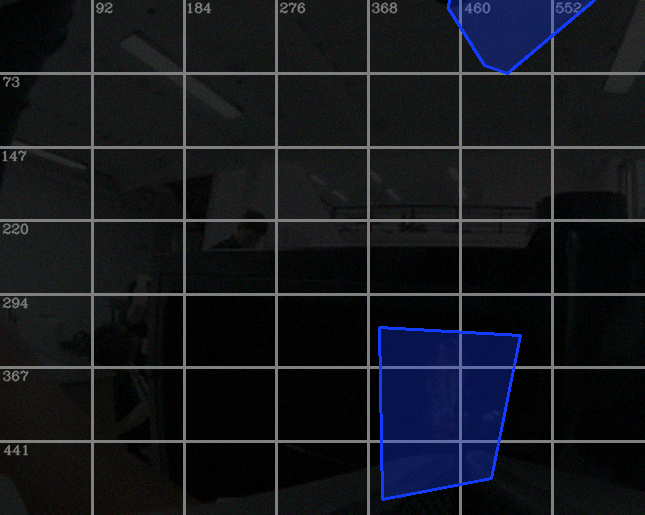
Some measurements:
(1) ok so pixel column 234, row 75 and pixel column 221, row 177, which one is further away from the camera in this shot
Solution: Pixel column 221, row 177.
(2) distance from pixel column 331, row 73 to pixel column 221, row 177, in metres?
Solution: 2.80 meters.
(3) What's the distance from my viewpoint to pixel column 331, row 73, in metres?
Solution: 3.26 meters.
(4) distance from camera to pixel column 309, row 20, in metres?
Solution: 2.70 meters.
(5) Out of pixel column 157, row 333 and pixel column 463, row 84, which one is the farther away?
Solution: Pixel column 463, row 84.
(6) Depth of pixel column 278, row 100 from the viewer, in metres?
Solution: 4.00 meters.
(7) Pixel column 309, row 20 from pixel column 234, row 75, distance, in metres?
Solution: 1.26 meters.
